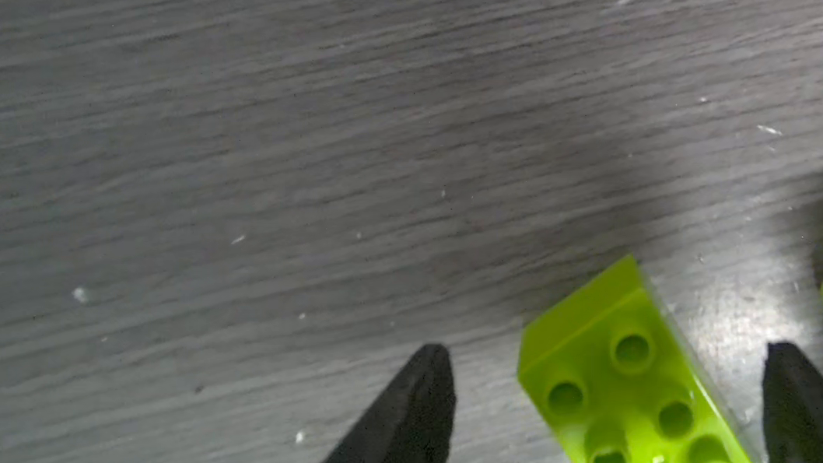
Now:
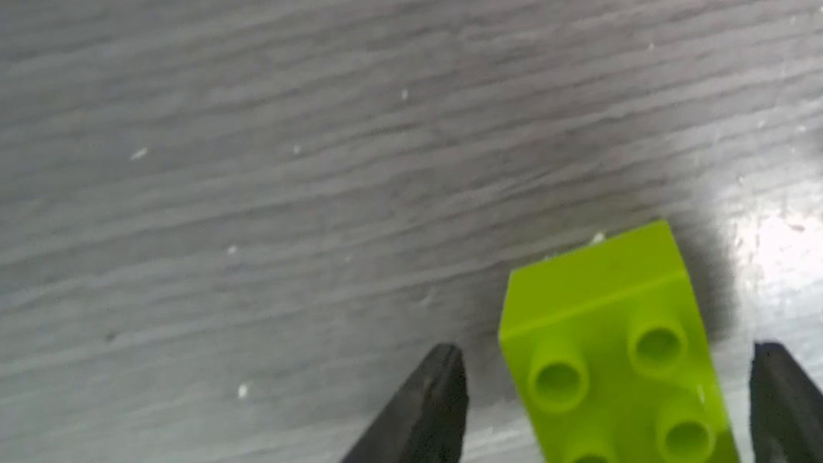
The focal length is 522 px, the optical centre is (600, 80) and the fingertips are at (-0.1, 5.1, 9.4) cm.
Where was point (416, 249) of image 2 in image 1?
[446, 316]
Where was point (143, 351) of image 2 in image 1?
[224, 401]
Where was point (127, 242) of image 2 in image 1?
[222, 309]
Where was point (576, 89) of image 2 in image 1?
[574, 188]
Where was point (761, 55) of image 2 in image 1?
[714, 162]
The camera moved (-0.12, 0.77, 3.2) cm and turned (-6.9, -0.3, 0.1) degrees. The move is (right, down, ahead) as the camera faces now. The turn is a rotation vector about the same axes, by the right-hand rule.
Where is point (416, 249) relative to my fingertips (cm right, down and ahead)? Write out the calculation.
Match in image 1: (446, 316)
Lens distortion: small
With the camera's turn undone = (446, 316) rotated by (6.9, 0.3, -0.1) degrees = (456, 244)
Disparity in x = 456 - 416 = 40 px
Pixels from centre = 456 - 600 = -144 px
Depth = (focal length · move right - pixels from centre · move ahead) / disparity = (522 · (-0.12) - (-144) · 3.2) / 40 = (-62.64 - (-460.8)) / 40 = 398.16 / 40 = 10.0 cm
Right of the camera ≈ -3.5 cm
Down from the camera ≈ 3.0 cm
Offset = (right, down, depth) - fingertips = (-3.5, 3.0, 10.0) - (-0.1, 5.1, 9.4) = (-3.4, -2.1, 0.6) cm
Between the fingers? maybe
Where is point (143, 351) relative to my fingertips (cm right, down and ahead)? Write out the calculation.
Match in image 1: (224, 401)
Lens distortion: small
With the camera's turn undone = (224, 401) rotated by (6.9, 0.3, -0.1) degrees = (252, 320)
Disparity in x = 252 - 143 = 109 px
Pixels from centre = 252 - 600 = -348 px
Depth = (focal length · move right - pixels from centre · move ahead) / disparity = (522 · (-0.12) - (-348) · 3.2) / 109 = (-62.64 - (-1113.6)) / 109 = 1050.96 / 109 = 9.6 cm
Right of the camera ≈ -8.5 cm
Down from the camera ≈ 4.7 cm
Offset = (right, down, depth) - fingertips = (-8.5, 4.7, 9.6) - (-0.1, 5.1, 9.4) = (-8.4, -0.4, 0.2) cm
Between the fingers? no
